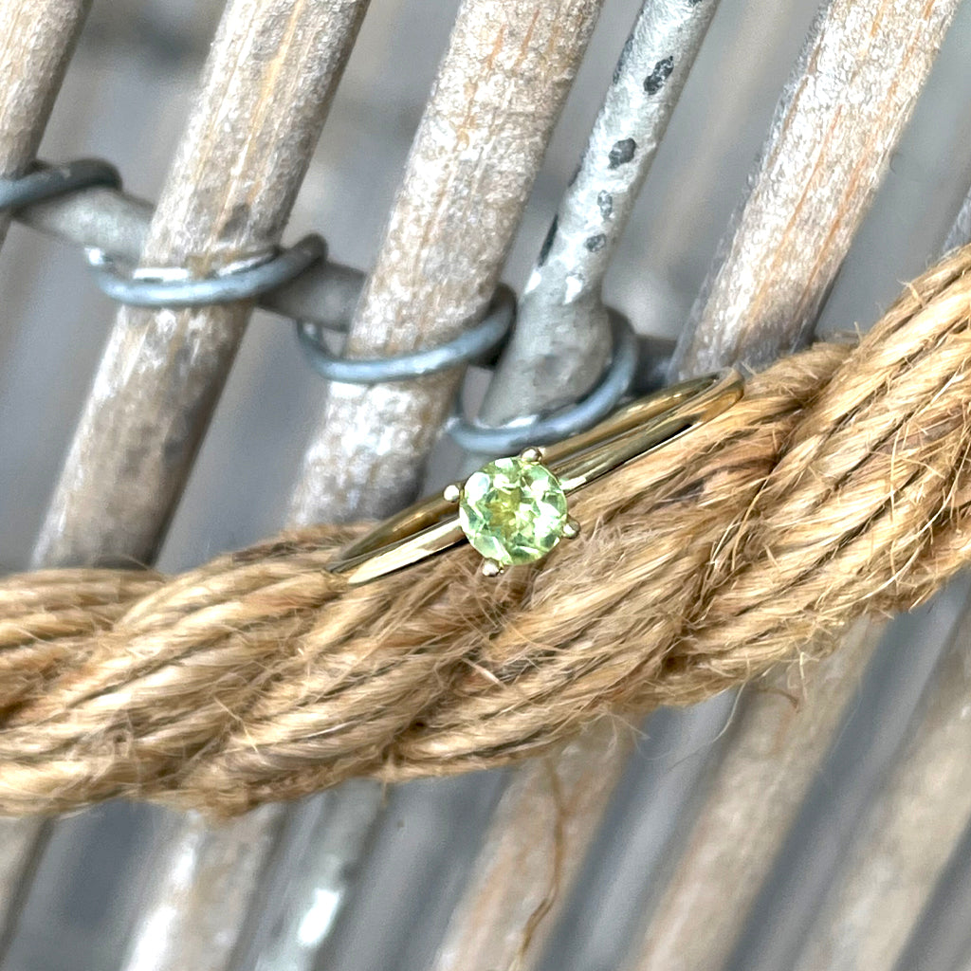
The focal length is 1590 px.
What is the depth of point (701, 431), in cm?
7.1
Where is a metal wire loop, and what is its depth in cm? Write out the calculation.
Pixel: (206, 287)
Opposite edges: (101, 287), (322, 258)
Size in the image = √((322 - 101)² + (287 - 258)²) = 223 px
Actual size ≈ 1.1 cm
Depth = focal length · actual size / size in the image = 1590 · 1.1 / 223 = 7.8 cm
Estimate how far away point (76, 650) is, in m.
0.074
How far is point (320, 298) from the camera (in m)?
0.080
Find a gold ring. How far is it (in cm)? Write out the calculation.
Pixel: (534, 488)
Opposite edges: (348, 578), (741, 383)
Size in the image = √((741 - 348)² + (578 - 383)²) = 439 px
Actual size ≈ 1.9 cm
Depth = focal length · actual size / size in the image = 1590 · 1.9 / 439 = 6.9 cm
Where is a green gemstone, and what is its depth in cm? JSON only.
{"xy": [513, 511], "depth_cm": 6.7}
